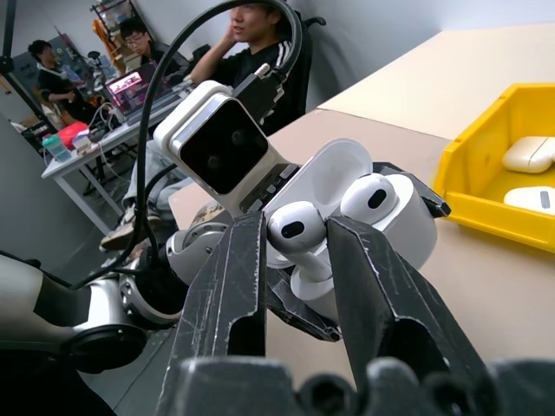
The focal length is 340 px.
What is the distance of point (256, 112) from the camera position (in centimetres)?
18.0

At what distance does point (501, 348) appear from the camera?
0.762ft

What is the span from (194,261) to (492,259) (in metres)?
0.25

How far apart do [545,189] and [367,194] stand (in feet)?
0.88

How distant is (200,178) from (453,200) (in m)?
0.24

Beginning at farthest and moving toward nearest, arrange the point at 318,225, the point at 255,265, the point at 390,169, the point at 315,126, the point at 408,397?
the point at 315,126, the point at 390,169, the point at 318,225, the point at 255,265, the point at 408,397

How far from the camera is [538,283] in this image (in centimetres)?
25.3

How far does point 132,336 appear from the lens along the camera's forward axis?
280 millimetres

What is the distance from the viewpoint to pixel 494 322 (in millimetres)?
246

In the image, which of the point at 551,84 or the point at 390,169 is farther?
the point at 551,84

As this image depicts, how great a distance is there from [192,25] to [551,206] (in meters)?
0.31

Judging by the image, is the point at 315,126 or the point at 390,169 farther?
the point at 315,126

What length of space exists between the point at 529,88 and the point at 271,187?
1.075 feet

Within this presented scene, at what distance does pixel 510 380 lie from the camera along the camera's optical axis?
43 millimetres

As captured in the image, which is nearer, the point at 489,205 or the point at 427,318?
the point at 427,318

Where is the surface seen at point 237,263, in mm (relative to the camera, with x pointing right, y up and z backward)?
(-7, -12, -69)

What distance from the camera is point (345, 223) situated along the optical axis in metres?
0.09

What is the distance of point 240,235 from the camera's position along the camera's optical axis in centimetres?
7.9

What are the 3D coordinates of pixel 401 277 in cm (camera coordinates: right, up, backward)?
(2.6, -1.4, -6.7)

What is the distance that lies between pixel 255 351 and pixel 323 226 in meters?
0.05

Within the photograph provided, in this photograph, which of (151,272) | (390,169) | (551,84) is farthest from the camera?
(551,84)

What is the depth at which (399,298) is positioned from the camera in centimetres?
6.3

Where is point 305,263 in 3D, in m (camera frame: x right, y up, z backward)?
(0.012, -0.020, -0.123)
